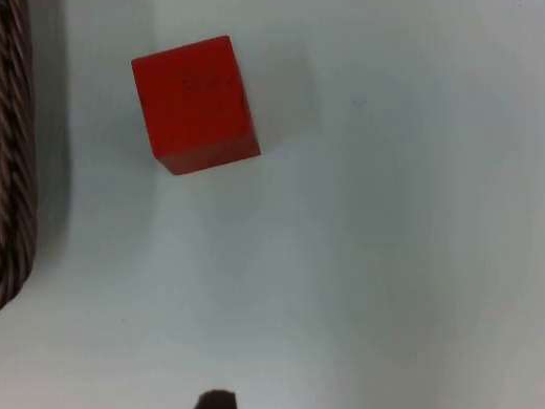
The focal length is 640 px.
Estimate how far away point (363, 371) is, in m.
0.333
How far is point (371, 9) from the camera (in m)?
0.350
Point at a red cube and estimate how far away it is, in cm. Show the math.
Location: (194, 102)
Opposite edges: (179, 47), (210, 167)
Size in pixels = sqrt((210 - 179)^2 + (167 - 47)^2) = 124 px
True size ≈ 6.2 cm
Depth = focal length * true size / size in pixels = 640 * 6.2 / 124 = 32.0 cm
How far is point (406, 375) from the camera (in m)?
0.331
